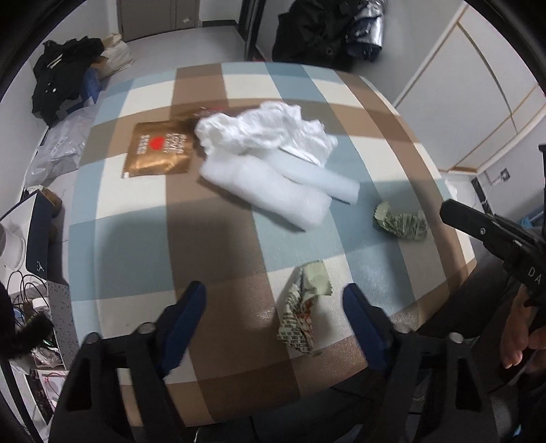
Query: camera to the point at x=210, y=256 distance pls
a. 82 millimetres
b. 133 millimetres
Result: b
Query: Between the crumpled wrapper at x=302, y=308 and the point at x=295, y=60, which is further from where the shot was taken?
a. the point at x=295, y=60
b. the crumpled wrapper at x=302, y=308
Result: a
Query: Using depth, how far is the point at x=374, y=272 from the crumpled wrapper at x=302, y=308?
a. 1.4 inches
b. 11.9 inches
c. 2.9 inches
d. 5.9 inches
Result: c
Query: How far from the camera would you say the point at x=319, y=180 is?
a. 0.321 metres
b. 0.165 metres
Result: b
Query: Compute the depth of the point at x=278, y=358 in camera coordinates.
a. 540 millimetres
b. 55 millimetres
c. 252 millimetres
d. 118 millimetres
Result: d
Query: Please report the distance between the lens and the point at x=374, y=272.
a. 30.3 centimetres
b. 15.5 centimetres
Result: b
